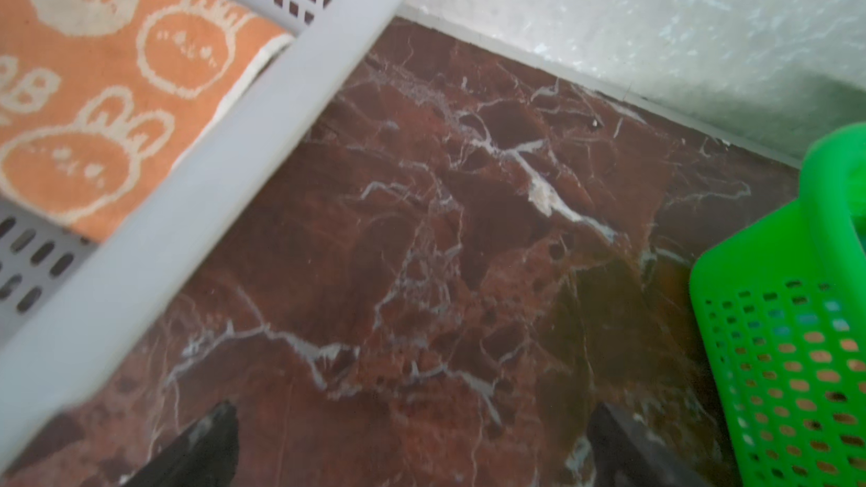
How far away is the green basket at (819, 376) from the hand's fingertips in millimeters? Leave out the unit. 184
What lateral correction lines the TCP up with the orange towel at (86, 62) in millimeters? Leave out the unit. Count left as positive. +157
What forward advance puts the fingertips level with the orange towel in millimeters? Leave out the unit. 128
